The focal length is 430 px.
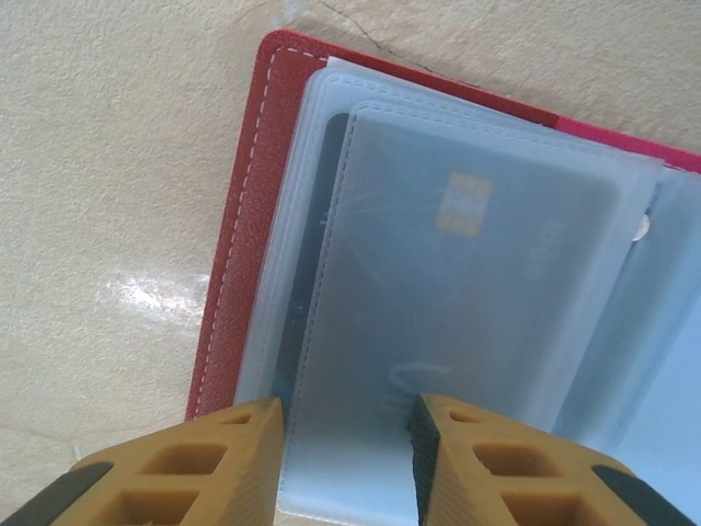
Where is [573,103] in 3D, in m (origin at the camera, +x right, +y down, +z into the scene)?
(0.044, -0.031, 0.084)

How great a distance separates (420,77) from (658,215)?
54mm

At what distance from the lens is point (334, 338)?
0.302 feet

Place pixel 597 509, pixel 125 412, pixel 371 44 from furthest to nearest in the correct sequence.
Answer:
pixel 125 412 > pixel 371 44 > pixel 597 509

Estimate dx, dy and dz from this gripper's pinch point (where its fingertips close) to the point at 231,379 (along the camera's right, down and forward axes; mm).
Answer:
(-28, -5, 9)

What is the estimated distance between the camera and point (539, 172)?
0.082 metres

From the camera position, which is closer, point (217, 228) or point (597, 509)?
point (597, 509)

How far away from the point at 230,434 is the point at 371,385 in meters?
0.033

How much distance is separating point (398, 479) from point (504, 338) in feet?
0.141

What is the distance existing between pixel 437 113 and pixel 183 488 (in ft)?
0.243

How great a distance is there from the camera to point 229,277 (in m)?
0.095

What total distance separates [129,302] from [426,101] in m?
0.081

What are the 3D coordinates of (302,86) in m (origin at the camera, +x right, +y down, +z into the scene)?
(-0.009, -0.034, 0.083)

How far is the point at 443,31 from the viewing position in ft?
0.271

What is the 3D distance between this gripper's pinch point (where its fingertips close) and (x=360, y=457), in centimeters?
1.3

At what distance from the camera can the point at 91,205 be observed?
9.7cm

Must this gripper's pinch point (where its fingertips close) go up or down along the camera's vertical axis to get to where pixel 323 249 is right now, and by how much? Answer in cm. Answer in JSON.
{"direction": "up", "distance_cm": 3.6}

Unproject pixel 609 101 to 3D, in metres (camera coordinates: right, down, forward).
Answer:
(0.051, -0.031, 0.084)

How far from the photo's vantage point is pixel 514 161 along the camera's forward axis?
0.268 feet

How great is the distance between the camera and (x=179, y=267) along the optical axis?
0.325 ft

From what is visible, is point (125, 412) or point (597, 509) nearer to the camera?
point (597, 509)

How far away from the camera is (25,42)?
88 millimetres

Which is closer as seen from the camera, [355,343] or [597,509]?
[597,509]

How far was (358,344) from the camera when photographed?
92mm

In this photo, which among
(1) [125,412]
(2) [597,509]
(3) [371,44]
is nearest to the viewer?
(2) [597,509]

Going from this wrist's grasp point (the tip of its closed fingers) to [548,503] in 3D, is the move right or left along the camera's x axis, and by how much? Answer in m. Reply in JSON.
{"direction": "right", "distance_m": 0.027}

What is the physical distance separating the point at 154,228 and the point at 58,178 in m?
0.024
